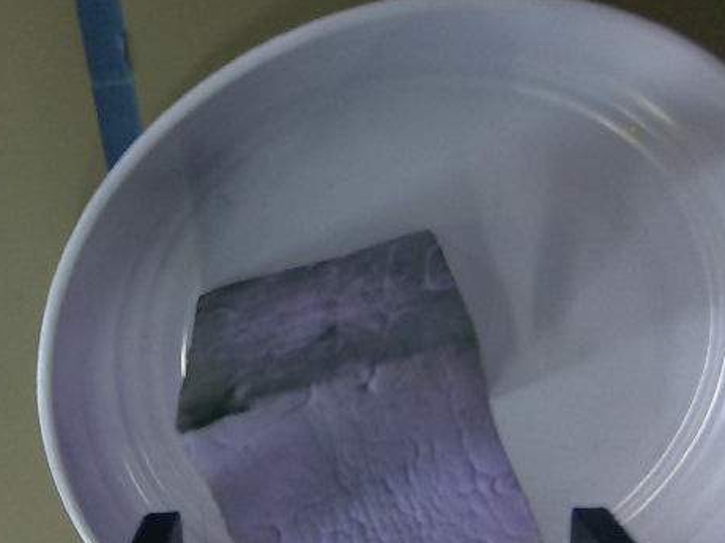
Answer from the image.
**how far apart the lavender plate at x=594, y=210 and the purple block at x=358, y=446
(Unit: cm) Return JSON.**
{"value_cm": 9.3}

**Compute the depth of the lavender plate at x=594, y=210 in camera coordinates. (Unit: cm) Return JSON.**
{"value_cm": 19.0}

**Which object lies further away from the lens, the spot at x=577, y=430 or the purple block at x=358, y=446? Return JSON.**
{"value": "spot at x=577, y=430"}

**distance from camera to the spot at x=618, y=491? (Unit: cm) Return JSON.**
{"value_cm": 22.3}

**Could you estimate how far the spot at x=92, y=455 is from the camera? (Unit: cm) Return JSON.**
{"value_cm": 18.3}

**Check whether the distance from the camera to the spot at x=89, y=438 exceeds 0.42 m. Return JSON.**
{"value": false}

